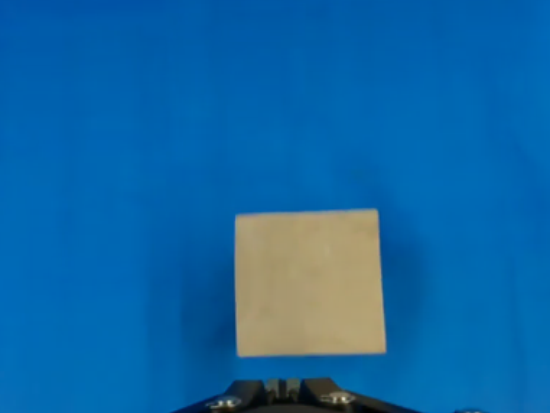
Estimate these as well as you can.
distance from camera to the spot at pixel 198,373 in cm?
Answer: 32.1
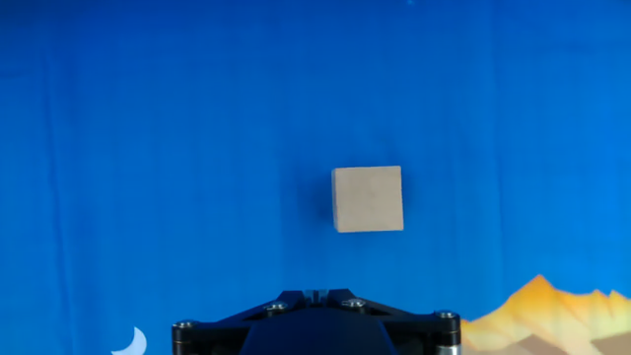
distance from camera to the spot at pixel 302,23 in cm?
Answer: 46.1
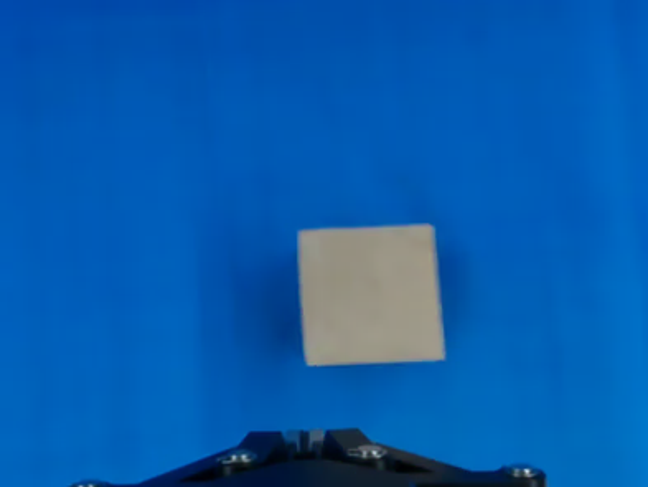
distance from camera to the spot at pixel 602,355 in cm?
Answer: 35.5
